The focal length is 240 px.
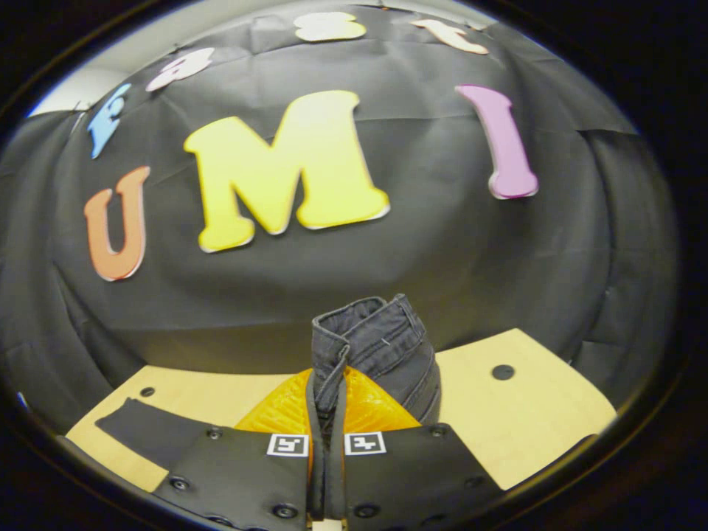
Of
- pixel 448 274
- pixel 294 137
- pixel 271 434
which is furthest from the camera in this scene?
pixel 448 274

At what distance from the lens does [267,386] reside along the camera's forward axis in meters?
0.448

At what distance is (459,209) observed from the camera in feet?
1.260

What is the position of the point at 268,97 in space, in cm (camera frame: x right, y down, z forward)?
(-14.8, -37.3, 32.2)

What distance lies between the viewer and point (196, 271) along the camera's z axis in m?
0.375

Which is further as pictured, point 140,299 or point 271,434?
point 140,299

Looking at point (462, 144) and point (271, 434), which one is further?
point (462, 144)

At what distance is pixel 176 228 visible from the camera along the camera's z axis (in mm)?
355

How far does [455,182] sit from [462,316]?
30.9 centimetres

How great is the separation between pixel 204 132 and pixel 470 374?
2.493 feet

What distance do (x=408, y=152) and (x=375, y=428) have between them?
16.65 inches

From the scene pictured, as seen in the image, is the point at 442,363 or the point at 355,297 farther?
the point at 442,363

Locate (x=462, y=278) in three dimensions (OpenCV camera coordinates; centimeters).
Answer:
(21.5, 2.7, 42.8)

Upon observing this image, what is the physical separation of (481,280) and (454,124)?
1.178ft

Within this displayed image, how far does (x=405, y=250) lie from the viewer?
392 millimetres

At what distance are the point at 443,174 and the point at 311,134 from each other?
0.794ft

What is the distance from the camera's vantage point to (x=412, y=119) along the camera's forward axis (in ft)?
1.152

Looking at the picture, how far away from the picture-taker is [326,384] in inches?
4.33

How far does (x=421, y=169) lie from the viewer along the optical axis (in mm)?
367

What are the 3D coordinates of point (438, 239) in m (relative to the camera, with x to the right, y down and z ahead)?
(0.149, -0.052, 0.393)

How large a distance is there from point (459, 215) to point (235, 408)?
0.620 m

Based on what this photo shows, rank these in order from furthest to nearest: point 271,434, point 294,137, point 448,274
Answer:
point 448,274 > point 294,137 > point 271,434

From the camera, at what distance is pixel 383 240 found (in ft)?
1.265
